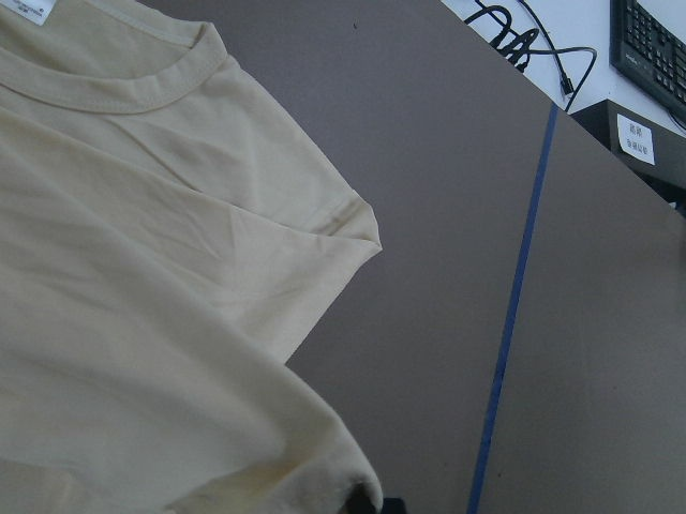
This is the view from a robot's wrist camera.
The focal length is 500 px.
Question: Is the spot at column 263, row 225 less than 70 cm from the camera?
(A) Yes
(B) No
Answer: A

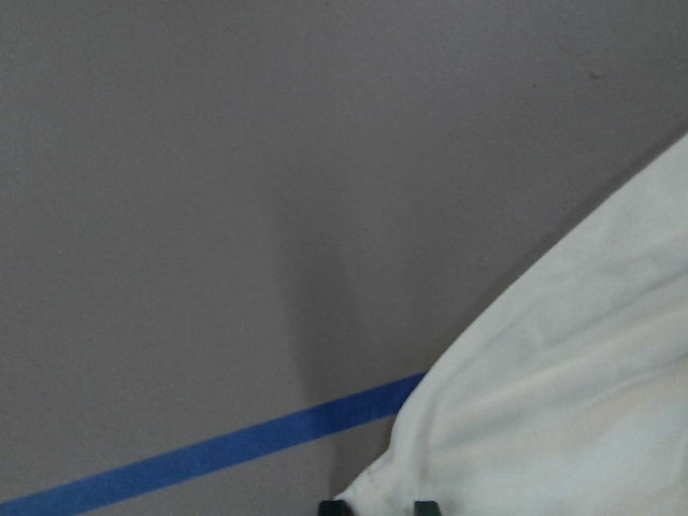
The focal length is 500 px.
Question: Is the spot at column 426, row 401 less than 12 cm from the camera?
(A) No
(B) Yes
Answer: A

